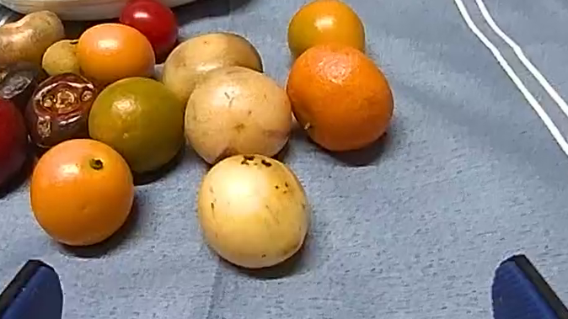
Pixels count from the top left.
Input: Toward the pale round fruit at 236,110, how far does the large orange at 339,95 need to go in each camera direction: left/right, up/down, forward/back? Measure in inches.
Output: left 1.5 inches, then down 0.2 inches, then back 0.1 inches
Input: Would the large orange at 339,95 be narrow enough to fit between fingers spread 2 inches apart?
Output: yes
